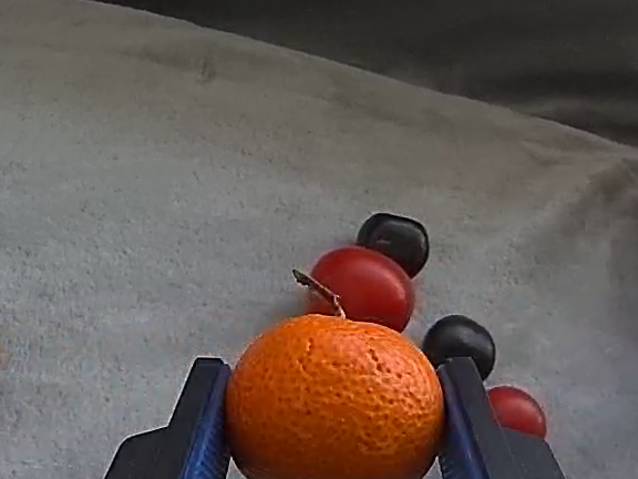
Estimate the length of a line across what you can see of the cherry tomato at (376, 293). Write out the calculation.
Actual size ≈ 3.1 cm
Opposite edges: (335, 248), (405, 325)
Size in the image = √((405 − 335)² + (325 − 248)²) = 104 px
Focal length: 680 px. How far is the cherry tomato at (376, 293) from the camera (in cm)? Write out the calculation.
Depth = focal length × actual size / size in the image = 680 × 3.1 / 104 = 20.3 cm
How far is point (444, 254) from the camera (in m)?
0.249
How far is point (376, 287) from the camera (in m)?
0.198
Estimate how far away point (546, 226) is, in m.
0.275
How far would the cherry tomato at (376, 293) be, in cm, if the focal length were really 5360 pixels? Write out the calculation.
Depth = focal length × actual size / size in the image = 5360 × 3.1 / 104 = 159.8 cm
